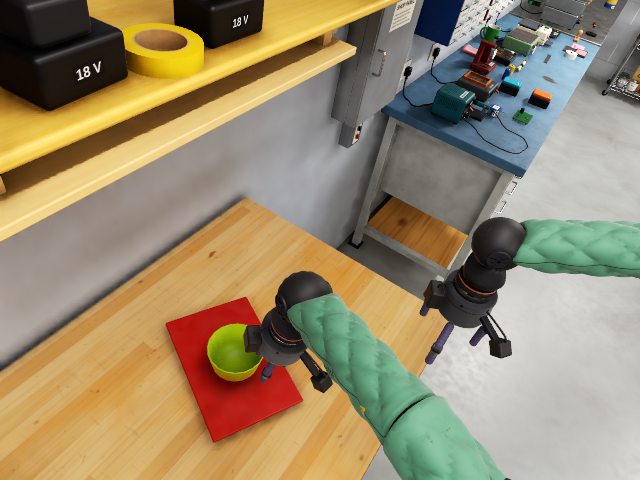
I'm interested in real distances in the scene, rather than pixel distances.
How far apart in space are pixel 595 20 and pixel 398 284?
2844mm

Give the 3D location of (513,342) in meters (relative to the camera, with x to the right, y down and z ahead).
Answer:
(0.999, 0.529, 2.419)

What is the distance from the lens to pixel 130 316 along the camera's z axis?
1078 millimetres

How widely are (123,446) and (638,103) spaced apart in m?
5.883

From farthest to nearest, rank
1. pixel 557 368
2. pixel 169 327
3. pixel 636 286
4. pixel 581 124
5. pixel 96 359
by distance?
pixel 581 124 → pixel 636 286 → pixel 557 368 → pixel 169 327 → pixel 96 359

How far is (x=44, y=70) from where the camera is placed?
17.89 inches

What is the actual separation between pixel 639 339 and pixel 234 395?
2529mm

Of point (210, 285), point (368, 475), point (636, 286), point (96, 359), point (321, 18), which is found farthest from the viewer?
point (636, 286)

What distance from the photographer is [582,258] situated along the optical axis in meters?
0.600

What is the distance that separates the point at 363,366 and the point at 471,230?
1.862 meters

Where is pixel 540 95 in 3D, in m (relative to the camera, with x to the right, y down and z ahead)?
(1.093, -0.716, 2.321)

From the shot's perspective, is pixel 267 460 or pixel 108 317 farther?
pixel 108 317

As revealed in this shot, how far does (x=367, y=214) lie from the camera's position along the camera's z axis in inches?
100.30

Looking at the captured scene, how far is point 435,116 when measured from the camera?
2.102 metres

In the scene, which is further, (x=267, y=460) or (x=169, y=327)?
(x=169, y=327)

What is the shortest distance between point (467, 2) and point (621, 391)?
6.461ft

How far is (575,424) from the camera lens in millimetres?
2141

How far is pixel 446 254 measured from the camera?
257.0cm

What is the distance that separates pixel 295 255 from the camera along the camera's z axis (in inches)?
51.19

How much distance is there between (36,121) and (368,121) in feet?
5.681

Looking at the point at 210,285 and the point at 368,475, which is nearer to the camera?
the point at 210,285

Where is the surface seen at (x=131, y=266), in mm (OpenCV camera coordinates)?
(-464, 65, 1154)

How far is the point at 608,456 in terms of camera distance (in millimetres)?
2057
